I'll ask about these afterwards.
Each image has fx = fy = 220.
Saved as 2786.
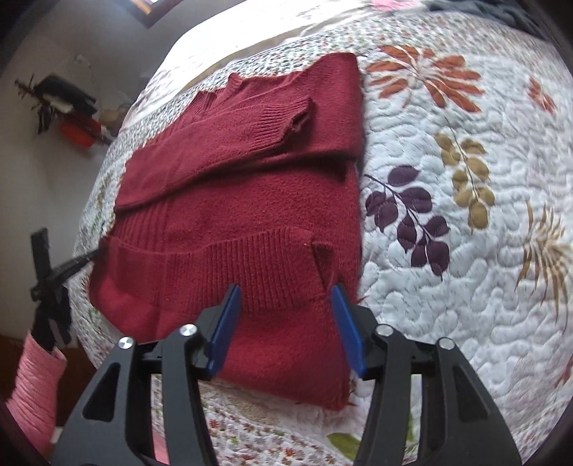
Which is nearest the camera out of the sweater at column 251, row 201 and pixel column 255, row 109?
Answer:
The sweater at column 251, row 201.
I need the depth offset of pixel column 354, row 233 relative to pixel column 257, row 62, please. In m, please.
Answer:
-0.195 m.
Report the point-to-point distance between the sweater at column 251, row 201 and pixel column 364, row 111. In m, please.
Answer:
0.158 m.
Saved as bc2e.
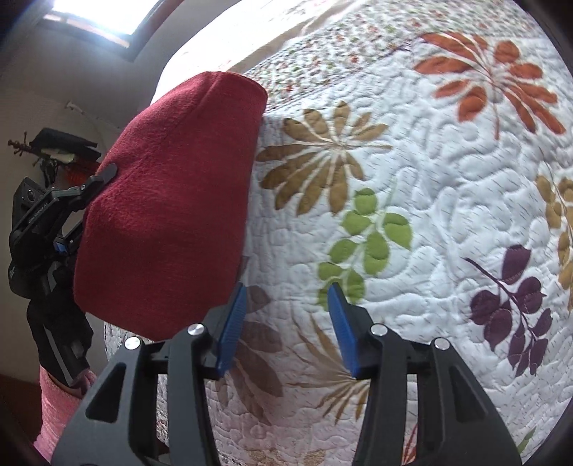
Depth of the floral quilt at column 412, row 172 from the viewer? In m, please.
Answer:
0.144 m.
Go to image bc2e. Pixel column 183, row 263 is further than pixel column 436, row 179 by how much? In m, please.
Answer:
0.025 m.
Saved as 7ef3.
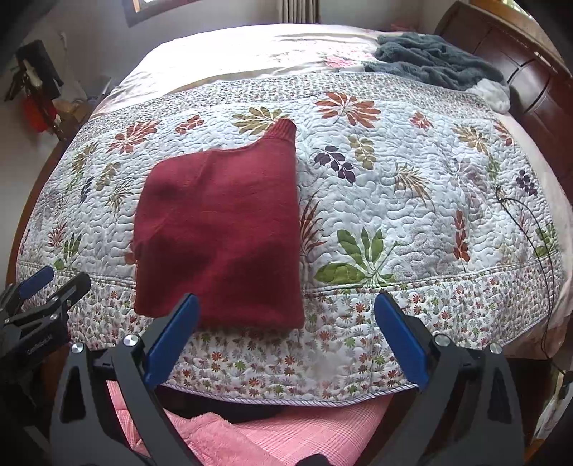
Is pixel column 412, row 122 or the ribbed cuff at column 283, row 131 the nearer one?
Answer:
The ribbed cuff at column 283, row 131.
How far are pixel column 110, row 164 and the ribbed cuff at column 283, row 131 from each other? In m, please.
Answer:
0.426 m.
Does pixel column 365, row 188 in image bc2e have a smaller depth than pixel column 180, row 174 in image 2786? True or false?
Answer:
True.
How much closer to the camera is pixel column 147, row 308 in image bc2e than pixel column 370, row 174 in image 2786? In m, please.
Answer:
0.040 m.
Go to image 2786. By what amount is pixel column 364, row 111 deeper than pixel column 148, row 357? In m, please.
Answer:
0.139 m.
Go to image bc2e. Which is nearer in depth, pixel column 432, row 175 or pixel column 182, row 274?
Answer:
Pixel column 432, row 175.
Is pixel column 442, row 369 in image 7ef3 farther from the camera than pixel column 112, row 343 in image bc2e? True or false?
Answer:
False.
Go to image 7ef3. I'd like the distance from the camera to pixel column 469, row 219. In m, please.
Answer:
0.283 m.
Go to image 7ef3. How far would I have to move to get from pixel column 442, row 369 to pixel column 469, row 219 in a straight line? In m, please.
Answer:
0.354 m.
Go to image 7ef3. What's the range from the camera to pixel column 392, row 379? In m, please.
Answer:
0.203 m.
